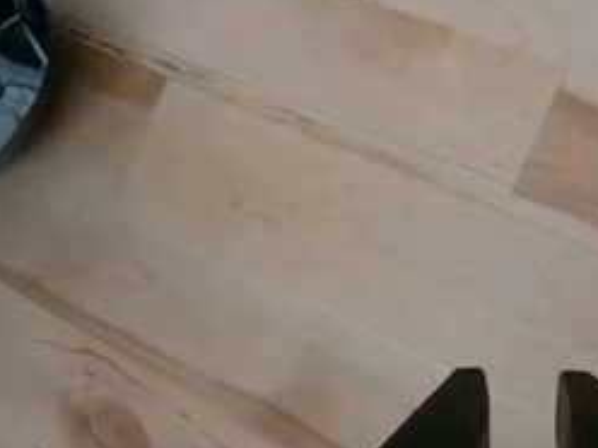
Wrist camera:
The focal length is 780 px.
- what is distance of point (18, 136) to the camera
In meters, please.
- Estimated at 0.288 meters.
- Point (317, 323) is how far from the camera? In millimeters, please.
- Depth: 232 millimeters.
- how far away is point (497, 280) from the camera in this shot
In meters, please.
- Its depth is about 0.206 meters.
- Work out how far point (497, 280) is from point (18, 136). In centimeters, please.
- Roughly 17.3 centimeters in a straight line.
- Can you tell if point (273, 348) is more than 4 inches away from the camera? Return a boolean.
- true
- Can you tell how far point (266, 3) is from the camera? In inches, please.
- 10.4 inches from the camera.
